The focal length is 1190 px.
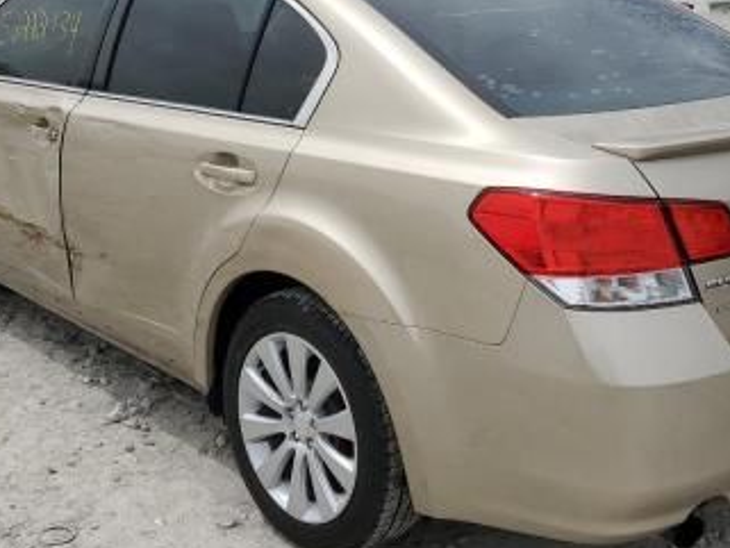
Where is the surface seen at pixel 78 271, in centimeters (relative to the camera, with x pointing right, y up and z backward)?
(-93, 1, -398)

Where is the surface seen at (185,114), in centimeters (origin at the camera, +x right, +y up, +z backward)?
(-52, 47, -351)

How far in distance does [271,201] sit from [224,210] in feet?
0.71

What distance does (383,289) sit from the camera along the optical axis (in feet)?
9.18

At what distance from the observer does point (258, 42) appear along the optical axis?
11.1 feet

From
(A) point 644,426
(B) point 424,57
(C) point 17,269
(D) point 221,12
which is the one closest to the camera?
(A) point 644,426

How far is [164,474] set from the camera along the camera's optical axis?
3748 millimetres

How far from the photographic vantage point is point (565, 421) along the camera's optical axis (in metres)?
2.56

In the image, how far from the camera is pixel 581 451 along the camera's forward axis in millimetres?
2564

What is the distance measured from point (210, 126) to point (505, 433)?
1.30 meters

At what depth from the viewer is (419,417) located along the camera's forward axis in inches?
110

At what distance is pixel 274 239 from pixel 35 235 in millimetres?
1416

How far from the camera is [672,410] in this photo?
2517 millimetres

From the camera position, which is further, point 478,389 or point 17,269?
point 17,269

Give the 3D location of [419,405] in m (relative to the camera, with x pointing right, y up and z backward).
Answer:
(0.13, -0.30, -2.78)

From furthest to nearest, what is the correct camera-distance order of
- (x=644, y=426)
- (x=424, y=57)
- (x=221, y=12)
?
(x=221, y=12)
(x=424, y=57)
(x=644, y=426)

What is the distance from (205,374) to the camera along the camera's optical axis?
3.50 metres

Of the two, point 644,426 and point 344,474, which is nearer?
point 644,426

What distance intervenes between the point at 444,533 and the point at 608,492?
3.03 feet

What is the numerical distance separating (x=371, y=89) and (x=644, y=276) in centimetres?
88

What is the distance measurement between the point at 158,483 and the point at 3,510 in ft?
1.44

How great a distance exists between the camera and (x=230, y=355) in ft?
11.1

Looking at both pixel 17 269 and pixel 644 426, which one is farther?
pixel 17 269
